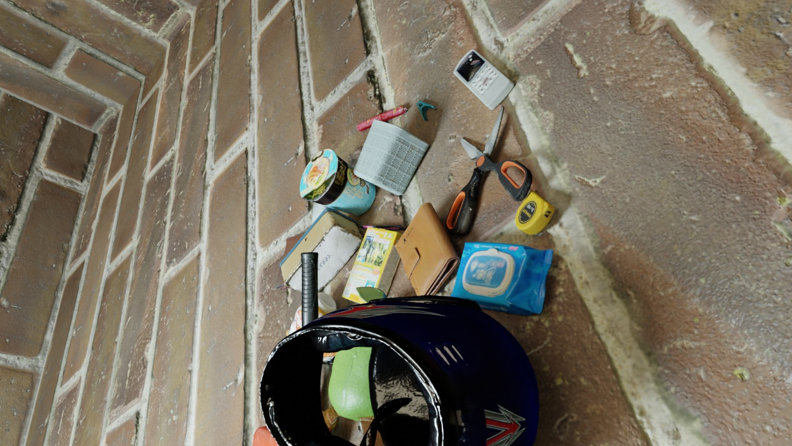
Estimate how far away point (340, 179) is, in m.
1.053
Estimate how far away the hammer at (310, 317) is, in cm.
99.9
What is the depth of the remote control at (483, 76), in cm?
100.5
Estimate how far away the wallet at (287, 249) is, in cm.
121.8
